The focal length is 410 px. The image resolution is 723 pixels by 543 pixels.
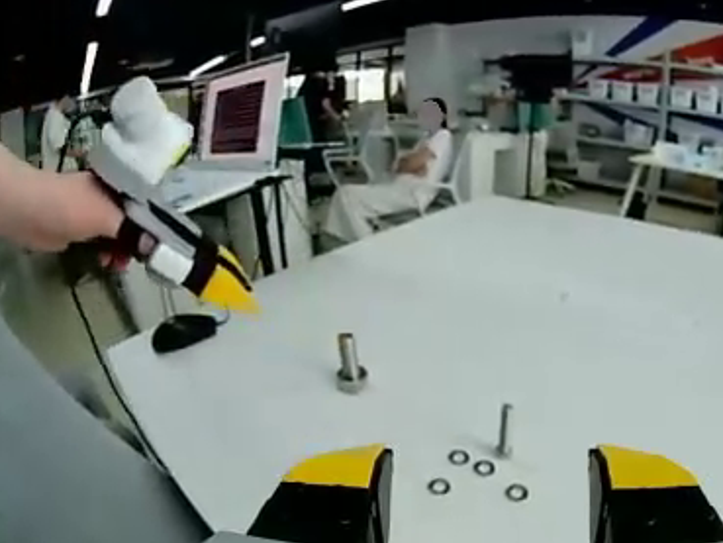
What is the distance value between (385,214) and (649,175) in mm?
3381

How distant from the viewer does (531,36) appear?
4756 mm

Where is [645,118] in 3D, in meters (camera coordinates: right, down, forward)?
(3.321, -1.912, 3.891)

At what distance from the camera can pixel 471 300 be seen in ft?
2.028

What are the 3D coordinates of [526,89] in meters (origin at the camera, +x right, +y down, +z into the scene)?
(1.548, -1.839, 3.595)

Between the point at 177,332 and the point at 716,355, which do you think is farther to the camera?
the point at 177,332

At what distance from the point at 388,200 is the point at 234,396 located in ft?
6.819

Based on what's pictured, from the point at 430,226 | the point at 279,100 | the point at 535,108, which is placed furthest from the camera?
the point at 535,108

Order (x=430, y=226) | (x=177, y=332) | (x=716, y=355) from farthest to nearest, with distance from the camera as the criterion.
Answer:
(x=430, y=226) → (x=177, y=332) → (x=716, y=355)

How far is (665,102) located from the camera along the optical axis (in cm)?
359.4

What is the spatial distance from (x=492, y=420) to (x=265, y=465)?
22.7 cm

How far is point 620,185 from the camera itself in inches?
170.52

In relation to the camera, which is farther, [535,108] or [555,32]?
[555,32]

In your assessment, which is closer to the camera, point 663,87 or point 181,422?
point 181,422

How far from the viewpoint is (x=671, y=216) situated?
3.364 m

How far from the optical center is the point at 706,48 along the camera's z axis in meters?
3.102

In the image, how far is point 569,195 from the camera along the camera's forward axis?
13.960 ft

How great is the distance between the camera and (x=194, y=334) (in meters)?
0.572

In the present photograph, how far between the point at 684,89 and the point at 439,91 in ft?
11.698

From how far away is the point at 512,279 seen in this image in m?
0.674

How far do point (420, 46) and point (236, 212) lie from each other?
4871 millimetres

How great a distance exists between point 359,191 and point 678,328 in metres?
2.138

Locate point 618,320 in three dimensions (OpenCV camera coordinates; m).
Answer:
(0.361, 0.073, 0.505)
